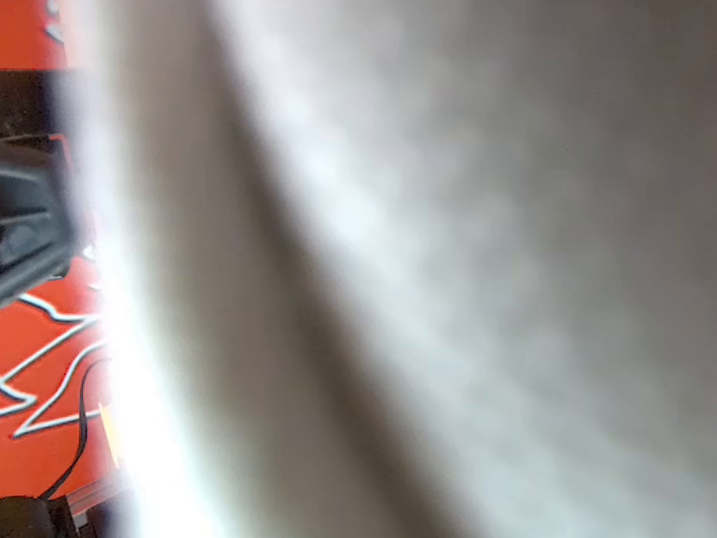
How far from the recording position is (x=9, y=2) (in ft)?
1.673

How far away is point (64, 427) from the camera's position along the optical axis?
0.690 metres

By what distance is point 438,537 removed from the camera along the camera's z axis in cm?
7.2

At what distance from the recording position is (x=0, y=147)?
111 mm

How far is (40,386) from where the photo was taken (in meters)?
0.661
